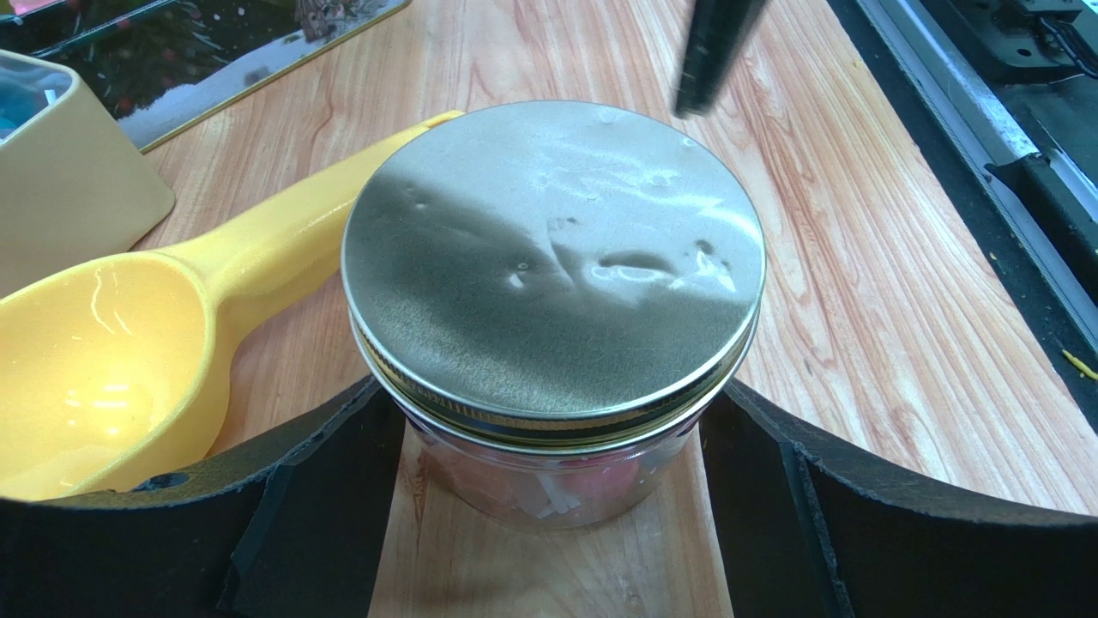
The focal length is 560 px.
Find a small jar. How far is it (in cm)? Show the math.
Location: (554, 251)
Edges: (370, 179), (705, 406)
Span in pixels = sqrt((705 - 370)^2 + (406 - 179)^2) = 405 px
True span: about 7.8 cm
Distance = focal length * true span / span in pixels = 560 * 7.8 / 405 = 10.8 cm
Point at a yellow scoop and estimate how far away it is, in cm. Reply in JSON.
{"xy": [123, 331], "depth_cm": 14.3}
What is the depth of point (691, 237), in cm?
10.4
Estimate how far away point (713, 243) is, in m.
0.103
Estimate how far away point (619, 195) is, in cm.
11.0
